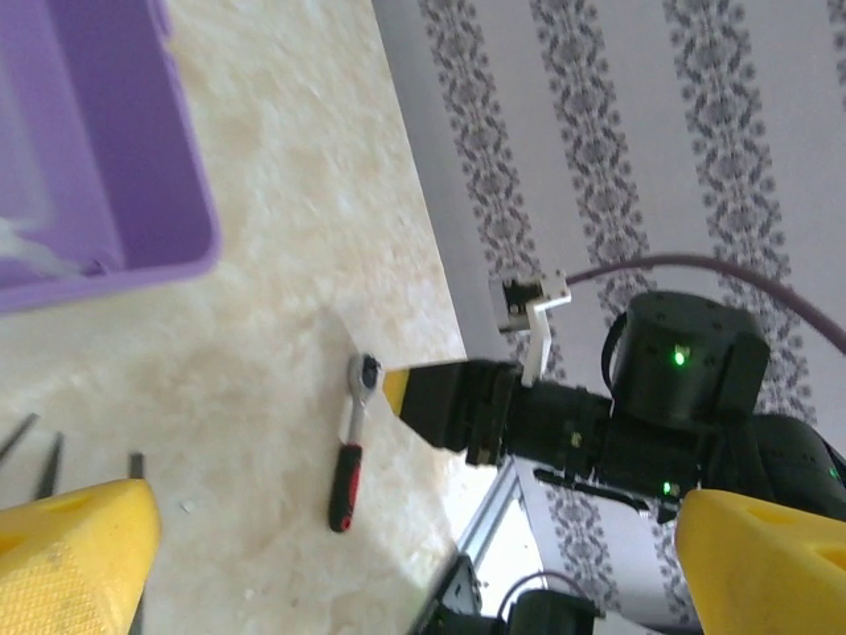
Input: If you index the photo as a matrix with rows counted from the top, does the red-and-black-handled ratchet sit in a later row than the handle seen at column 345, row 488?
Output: no
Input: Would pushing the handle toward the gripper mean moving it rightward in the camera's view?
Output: yes
